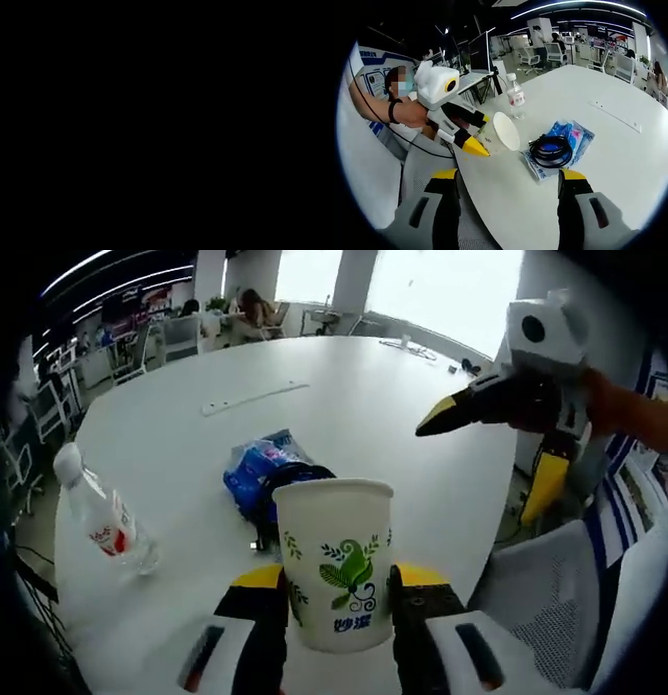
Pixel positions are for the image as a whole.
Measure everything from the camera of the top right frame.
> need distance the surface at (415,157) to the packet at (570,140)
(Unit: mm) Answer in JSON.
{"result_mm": 441}
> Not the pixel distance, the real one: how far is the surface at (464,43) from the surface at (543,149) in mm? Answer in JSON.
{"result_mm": 5461}
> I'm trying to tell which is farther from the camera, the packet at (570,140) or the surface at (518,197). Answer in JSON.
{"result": "packet at (570,140)"}
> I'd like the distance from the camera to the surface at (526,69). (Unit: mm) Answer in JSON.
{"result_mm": 3424}
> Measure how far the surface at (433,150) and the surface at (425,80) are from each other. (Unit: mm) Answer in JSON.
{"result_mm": 268}
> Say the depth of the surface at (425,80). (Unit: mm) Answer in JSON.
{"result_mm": 130}
